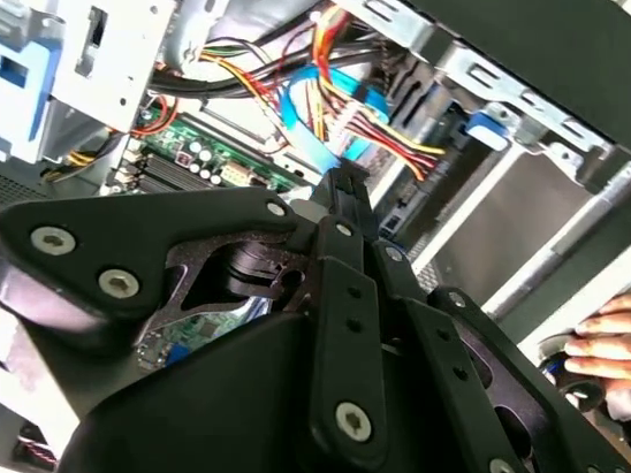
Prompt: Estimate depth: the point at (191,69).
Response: 284 mm

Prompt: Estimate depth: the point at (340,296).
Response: 91 mm

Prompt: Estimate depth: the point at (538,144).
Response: 203 mm

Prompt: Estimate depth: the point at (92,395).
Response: 66 mm

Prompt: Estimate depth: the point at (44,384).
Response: 67 mm

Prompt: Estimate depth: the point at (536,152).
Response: 202 mm

